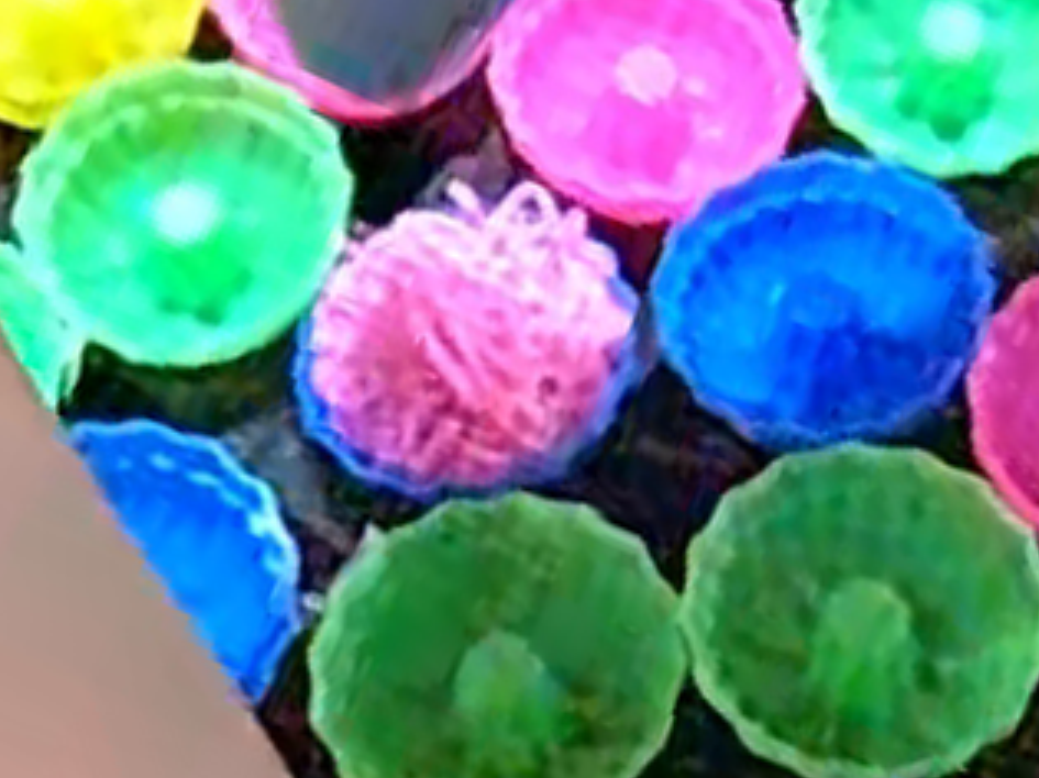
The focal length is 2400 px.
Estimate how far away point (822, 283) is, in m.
0.445
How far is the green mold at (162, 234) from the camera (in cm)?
47.1
